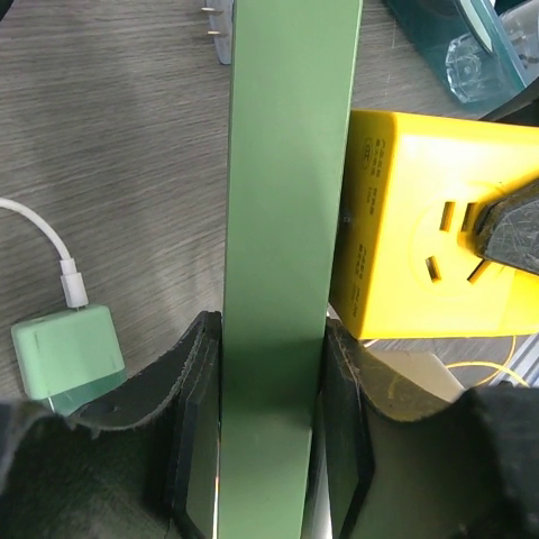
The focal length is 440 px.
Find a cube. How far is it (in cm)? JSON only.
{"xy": [438, 237], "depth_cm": 11.4}
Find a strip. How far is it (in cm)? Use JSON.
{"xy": [281, 247], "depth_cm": 11.0}
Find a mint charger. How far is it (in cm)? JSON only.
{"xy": [67, 358], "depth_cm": 19.5}
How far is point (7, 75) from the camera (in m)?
0.201
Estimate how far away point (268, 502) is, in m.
0.136
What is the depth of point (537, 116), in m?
0.167
